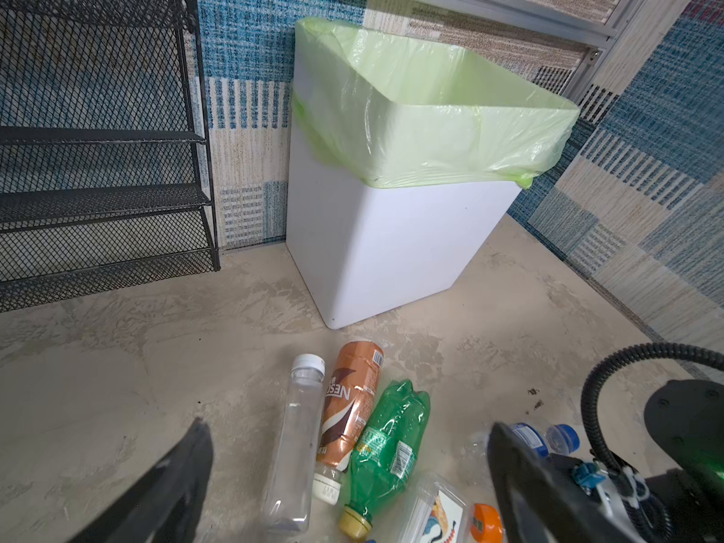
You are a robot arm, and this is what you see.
If you measured from the camera, would the green bottle at column 388, row 446 or the spot at pixel column 428, row 111 be closer?
the spot at pixel column 428, row 111

If you measured from the camera, would the spot at pixel column 596, row 62 or the spot at pixel column 563, row 114 be closer?
the spot at pixel column 563, row 114

If you measured from the camera, would the spot at pixel column 522, row 180 or the spot at pixel column 138, row 141 be closer?
the spot at pixel column 138, row 141

Along the viewing direction, how far away is the spot at pixel column 65, row 350?
approx. 35.1 centimeters

From where this photo was taken, how far away is the spot at pixel column 526, row 159?
approx. 36.6 centimeters

From the spot at pixel column 138, row 141, how far is the spot at pixel column 596, row 62?
approx. 85.5 centimeters

